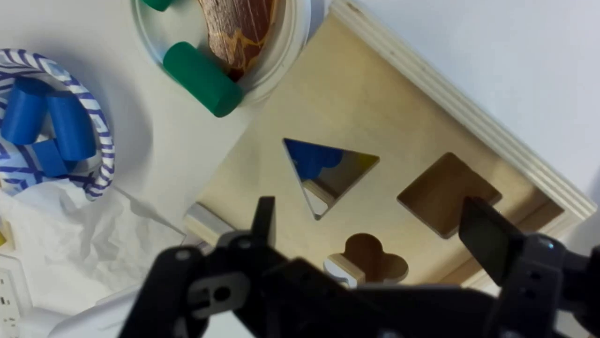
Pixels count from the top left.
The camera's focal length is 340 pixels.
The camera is 286 millimeters above the tabletop.
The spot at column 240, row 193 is 135 millimeters above the tabletop.
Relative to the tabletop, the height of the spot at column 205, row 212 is 137 millimeters.
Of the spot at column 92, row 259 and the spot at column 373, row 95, the spot at column 373, row 95 is higher.
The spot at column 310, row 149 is 131 millimeters above the tabletop.
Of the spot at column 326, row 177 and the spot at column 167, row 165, the spot at column 326, row 177 is higher.
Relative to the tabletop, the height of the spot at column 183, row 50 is 29 millimeters.
